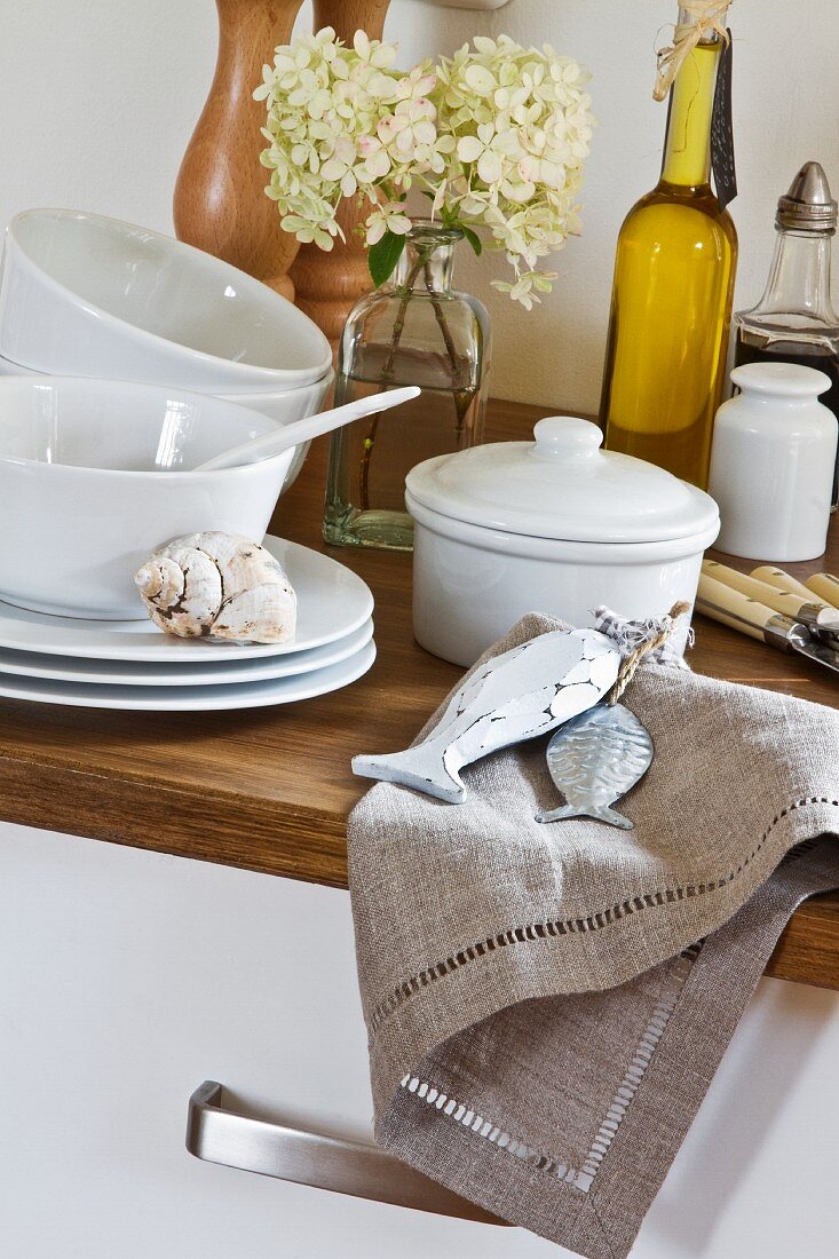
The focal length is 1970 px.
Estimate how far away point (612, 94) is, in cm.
133.3
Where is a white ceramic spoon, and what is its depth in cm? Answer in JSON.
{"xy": [305, 430], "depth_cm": 86.8}
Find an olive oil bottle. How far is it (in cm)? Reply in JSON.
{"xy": [673, 292], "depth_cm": 111.3}
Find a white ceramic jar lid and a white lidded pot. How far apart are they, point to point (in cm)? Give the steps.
White ceramic jar lid: pixel (561, 489), depth: about 88.7 cm
White lidded pot: pixel (547, 538), depth: about 87.3 cm
Difference in the image plane: about 2.4 cm
Depth difference = 88.7 - 87.3 = 1.4 cm
Total distance = sqrt(difference in the image plane^2 + depth difference^2) = sqrt(2.4^2 + 1.4^2) = 2.8 cm
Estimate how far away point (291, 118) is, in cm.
99.2
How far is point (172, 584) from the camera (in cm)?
81.3
